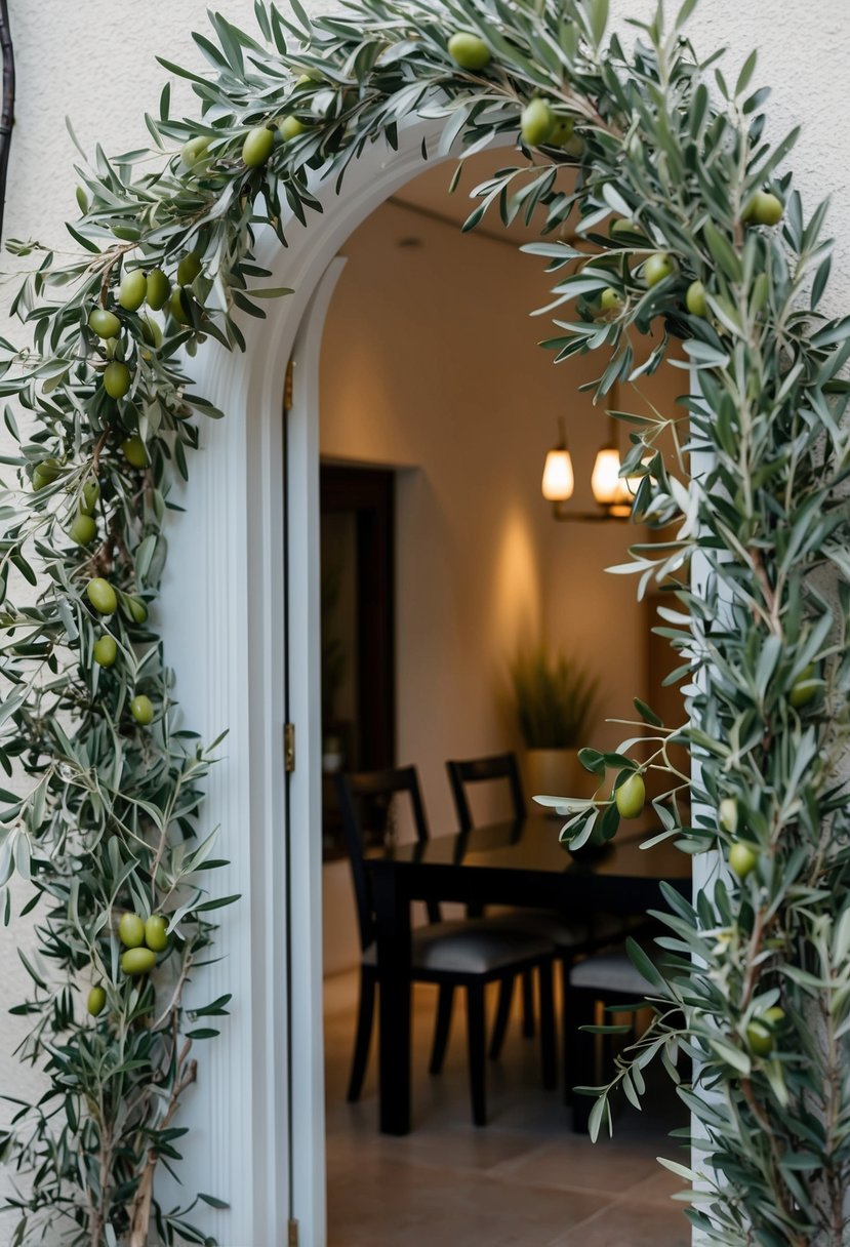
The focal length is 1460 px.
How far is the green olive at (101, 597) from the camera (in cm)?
285.5
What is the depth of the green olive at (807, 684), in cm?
201.8
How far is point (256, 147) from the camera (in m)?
2.467
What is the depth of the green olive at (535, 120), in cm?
211.1
